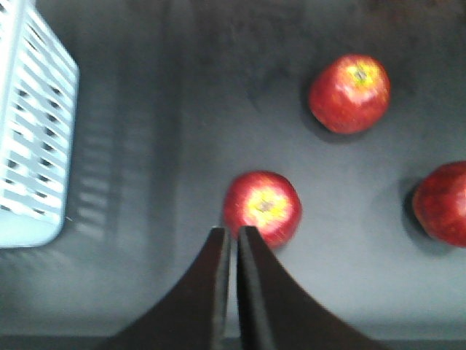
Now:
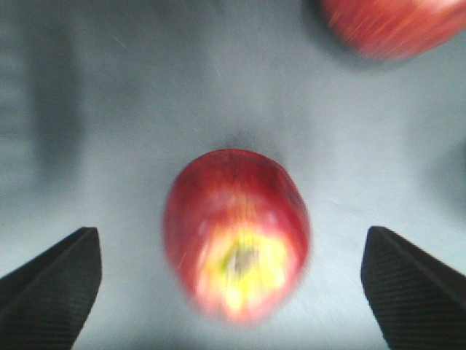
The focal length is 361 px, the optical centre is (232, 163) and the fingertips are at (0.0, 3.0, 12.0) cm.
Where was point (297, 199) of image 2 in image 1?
[294, 190]
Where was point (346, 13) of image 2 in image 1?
[318, 109]
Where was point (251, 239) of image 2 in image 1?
[270, 198]
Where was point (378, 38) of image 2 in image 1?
[334, 119]
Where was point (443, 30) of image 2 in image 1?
[363, 115]
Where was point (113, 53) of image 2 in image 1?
[201, 130]
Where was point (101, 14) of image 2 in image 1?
[196, 112]
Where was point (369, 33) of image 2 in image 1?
[330, 118]
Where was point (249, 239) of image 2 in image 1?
[269, 198]
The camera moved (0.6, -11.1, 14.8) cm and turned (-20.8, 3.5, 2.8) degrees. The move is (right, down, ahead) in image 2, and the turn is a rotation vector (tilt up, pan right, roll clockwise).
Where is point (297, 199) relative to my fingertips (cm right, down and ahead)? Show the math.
In image 1: (294, 190)
Lens distortion: small
Corrected for the turn = (294, 190) rotated by (20.8, -3.5, -2.8) degrees = (271, 54)
Parallax in y = 54 - 199 = -145 px
Pixels from centre = 54 - 163 = -109 px
Depth = (focal length × move down - pixels from centre × move ahead) / parallax = (361 × (-11.1) - (-109) × 14.8) / (-145) = (-4007.1 - (-1613.2)) / (-145) = -2393.9 / (-145) = 16.5 cm
Right of the camera = (x - centre x) × depth / focal length = (297 - 232) × 16.5 / 361 = 3.0 cm
Down from the camera = (y - centre y) × depth / focal length = (199 - 163) × 16.5 / 361 = 1.6 cm
From the fingertips = (right, down, depth) - fingertips = (3.0, 1.6, 16.5) - (0.0, 3.0, 12.0) = (3.0, -1.4, 4.5) cm
Between the fingers? no
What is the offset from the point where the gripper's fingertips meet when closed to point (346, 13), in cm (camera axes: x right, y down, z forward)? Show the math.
In image 1: (318, 109)
Lens distortion: small
Corrected for the turn = (318, 109) rotated by (20.8, -3.5, -2.8) degrees = (298, -42)
Parallax in y = -42 - 13 = -55 px
Pixels from centre = -42 - 163 = -205 px
Depth = (focal length × move down - pixels from centre × move ahead) / parallax = (361 × (-11.1) - (-205) × 14.8) / (-55) = (-4007.1 - (-3034)) / (-55) = -973.1 / (-55) = 17.7 cm
Right of the camera = (x - centre x) × depth / focal length = (346 - 232) × 17.7 / 361 = 5.6 cm
Down from the camera = (y - centre y) × depth / focal length = (13 - 163) × 17.7 / 361 = -7.4 cm
From the fingertips = (right, down, depth) - fingertips = (5.6, -7.4, 17.7) - (0.0, 3.0, 12.0) = (5.6, -10.4, 5.7) cm
Between the fingers? no
